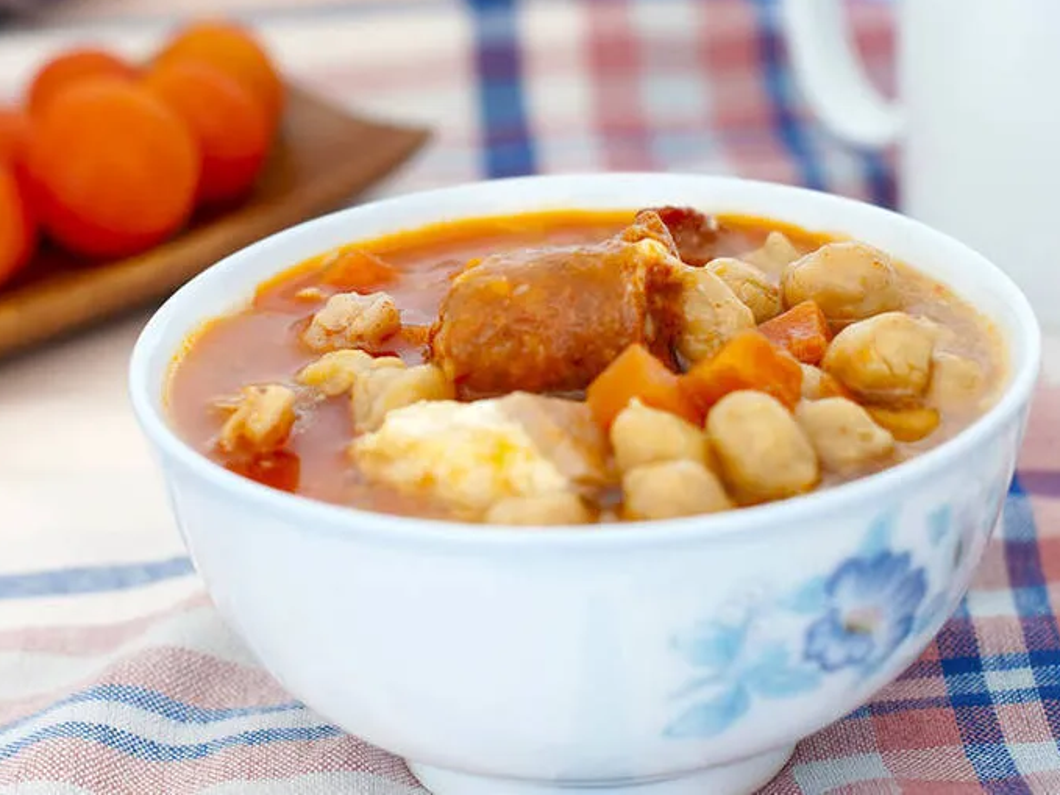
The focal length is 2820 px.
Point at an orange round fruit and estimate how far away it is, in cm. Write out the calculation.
Location: (111, 171)
Opposite edges: (86, 85), (136, 252)
Size in the image = sqrt((136 - 86)^2 + (252 - 85)^2) = 174 px
Physical size ≈ 3.4 cm
Depth = focal length * physical size / size in the image = 2820 * 3.4 / 174 = 55.1 cm
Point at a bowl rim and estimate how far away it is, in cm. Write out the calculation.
Location: (601, 531)
Opposite edges: (141, 416), (1037, 378)
Size in the image = sqrt((1037 - 141)^2 + (416 - 378)^2) = 897 px
Physical size ≈ 11.2 cm
Depth = focal length * physical size / size in the image = 2820 * 11.2 / 897 = 35.2 cm
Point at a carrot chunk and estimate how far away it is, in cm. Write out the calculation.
Location: (743, 374)
Opposite edges: (679, 380), (800, 367)
Size in the image = sqrt((800 - 679)^2 + (380 - 367)^2) = 122 px
Physical size ≈ 1.6 cm
Depth = focal length * physical size / size in the image = 2820 * 1.6 / 122 = 37.0 cm
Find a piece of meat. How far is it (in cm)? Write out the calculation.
Location: (553, 314)
Opposite edges: (430, 355), (672, 269)
Size in the image = sqrt((672 - 430)^2 + (355 - 269)^2) = 257 px
Physical size ≈ 3.5 cm
Depth = focal length * physical size / size in the image = 2820 * 3.5 / 257 = 38.4 cm
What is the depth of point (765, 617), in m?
0.352
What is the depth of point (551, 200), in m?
0.457
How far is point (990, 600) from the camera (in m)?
0.447
